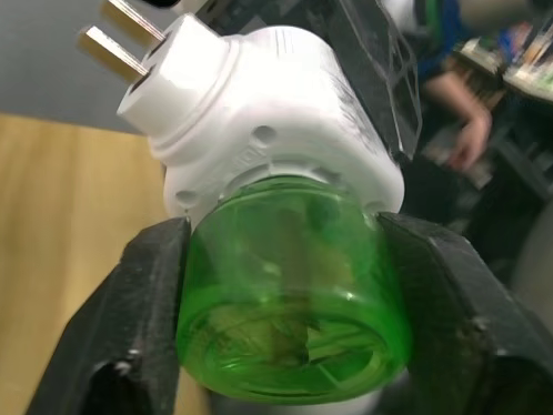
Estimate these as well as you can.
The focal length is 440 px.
I need to know: is point (204, 248) over 4 centimeters from the camera?

yes

Tell me if point (261, 225) is nearer to the camera than 4 centimeters.

no

Compute the depth of point (310, 193) in camera coordinates.

8.5 centimeters

If I'm looking through this camera, how far away is point (394, 364)?

8.1 centimeters

